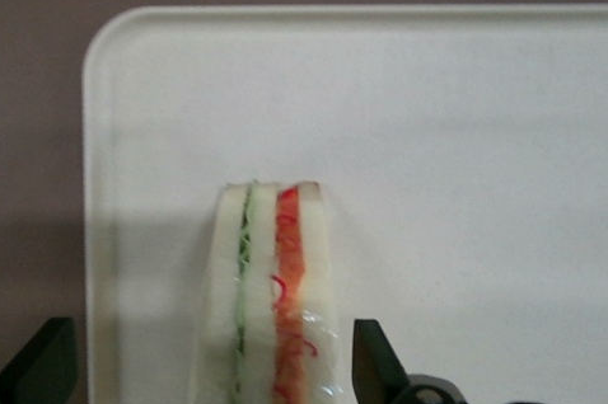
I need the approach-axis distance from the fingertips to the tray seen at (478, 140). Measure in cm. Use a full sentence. Along the gripper's pointing direction, the tray seen at (478, 140) lies ahead of the fingertips by 9.5 centimeters.
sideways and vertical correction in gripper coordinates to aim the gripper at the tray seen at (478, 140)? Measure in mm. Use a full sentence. Aligning the claw with the tray seen at (478, 140) in the gripper's frame takes 126 millimeters to the right and 53 millimeters up.
